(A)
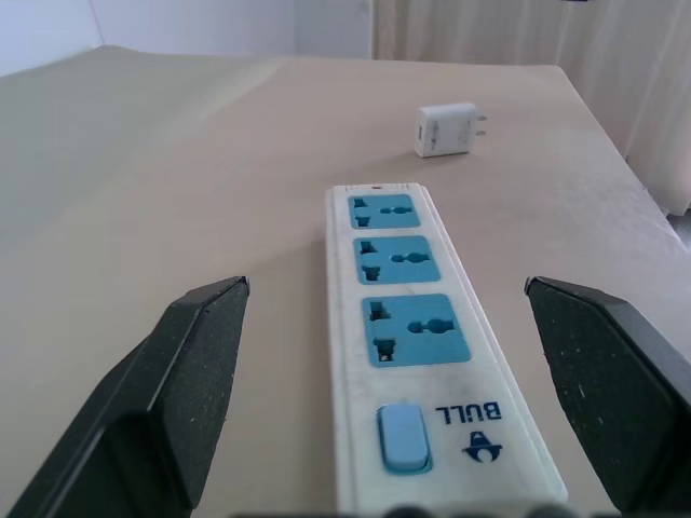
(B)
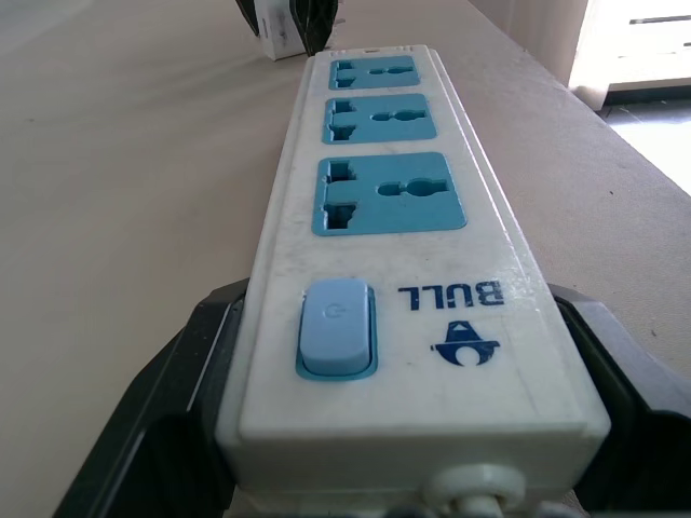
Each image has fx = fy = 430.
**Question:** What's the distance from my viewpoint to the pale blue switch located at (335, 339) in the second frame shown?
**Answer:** 6.3 centimeters

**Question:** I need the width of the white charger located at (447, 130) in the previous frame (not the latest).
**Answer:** 4.9 centimeters

